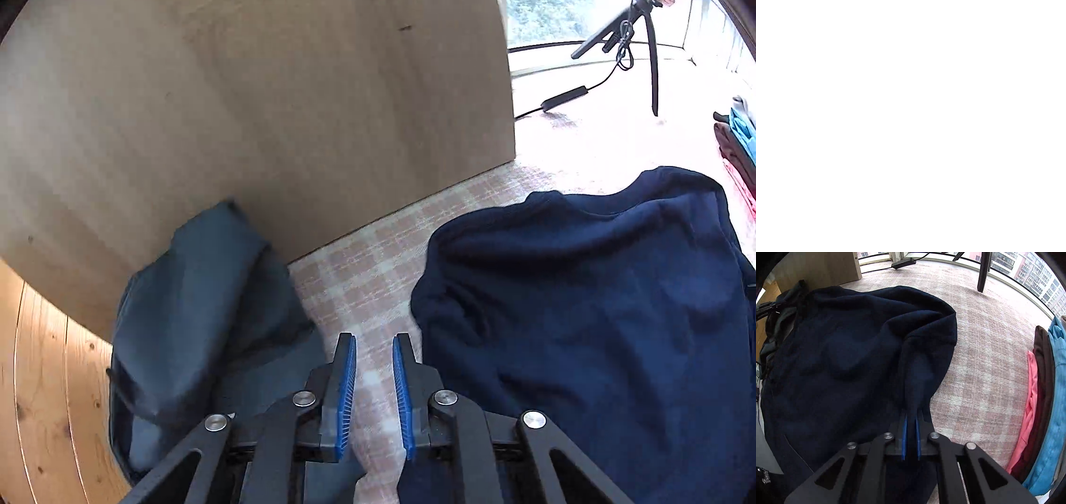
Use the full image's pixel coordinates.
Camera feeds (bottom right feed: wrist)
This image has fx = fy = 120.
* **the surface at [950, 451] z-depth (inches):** 2
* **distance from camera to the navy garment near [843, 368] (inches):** 5
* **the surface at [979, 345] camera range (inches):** 6
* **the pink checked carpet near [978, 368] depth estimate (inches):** 6
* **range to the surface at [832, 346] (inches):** 6
